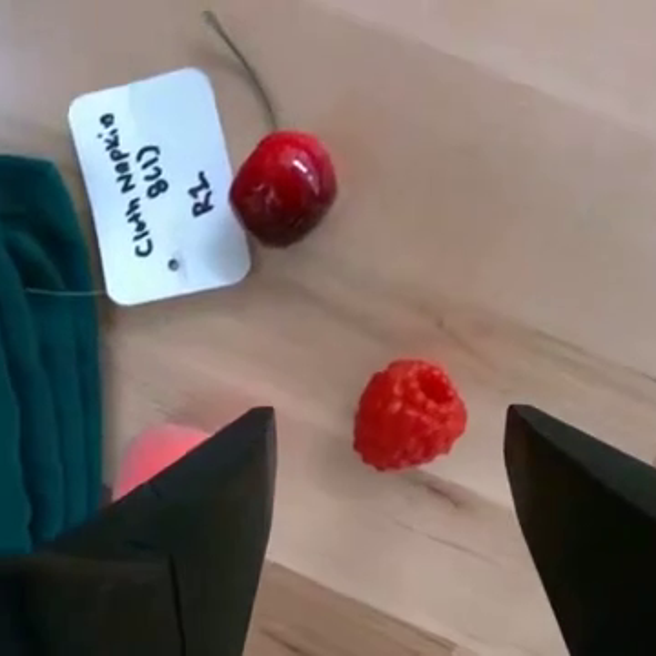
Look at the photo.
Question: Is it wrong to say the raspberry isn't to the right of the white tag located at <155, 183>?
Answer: Yes

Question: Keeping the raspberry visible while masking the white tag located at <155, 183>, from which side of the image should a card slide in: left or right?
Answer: Left

